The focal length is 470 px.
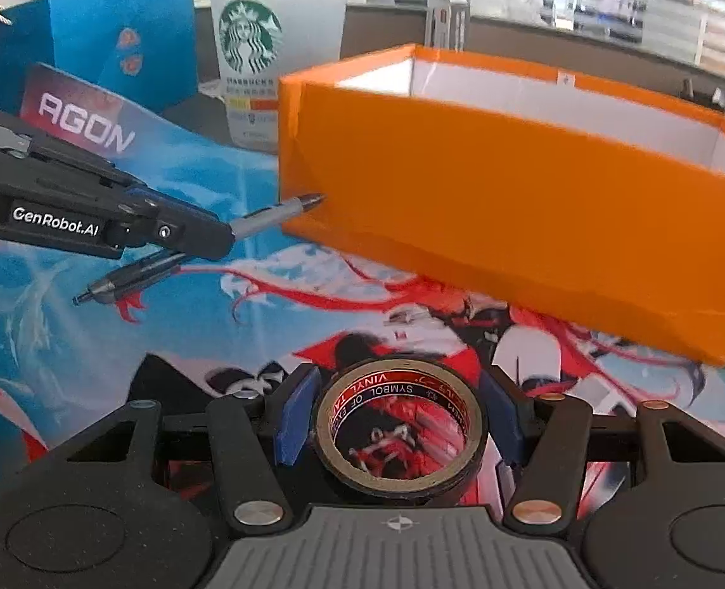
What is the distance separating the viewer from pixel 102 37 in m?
0.44

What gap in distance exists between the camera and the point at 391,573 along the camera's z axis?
0.05 m

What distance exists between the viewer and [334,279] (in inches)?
10.61

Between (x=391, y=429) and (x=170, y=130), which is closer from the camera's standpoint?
(x=391, y=429)

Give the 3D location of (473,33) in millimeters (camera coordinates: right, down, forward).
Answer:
(132, -315, 501)

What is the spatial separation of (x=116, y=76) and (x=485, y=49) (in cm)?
45.7

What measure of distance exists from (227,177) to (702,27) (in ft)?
1.70

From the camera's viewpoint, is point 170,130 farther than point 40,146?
Yes

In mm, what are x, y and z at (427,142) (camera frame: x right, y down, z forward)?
(31, -73, 220)

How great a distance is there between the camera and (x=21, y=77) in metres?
0.40

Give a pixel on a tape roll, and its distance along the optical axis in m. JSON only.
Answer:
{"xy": [398, 435], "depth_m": 0.182}

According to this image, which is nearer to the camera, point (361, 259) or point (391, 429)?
point (391, 429)

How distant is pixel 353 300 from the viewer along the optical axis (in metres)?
0.26

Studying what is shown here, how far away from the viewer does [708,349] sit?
0.20 m

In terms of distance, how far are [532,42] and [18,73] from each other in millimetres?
612

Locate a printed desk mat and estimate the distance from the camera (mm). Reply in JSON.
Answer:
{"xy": [97, 324], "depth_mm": 232}

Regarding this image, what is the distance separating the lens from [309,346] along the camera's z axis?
0.740ft

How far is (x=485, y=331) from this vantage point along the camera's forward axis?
23.5 centimetres

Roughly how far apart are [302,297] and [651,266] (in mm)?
180
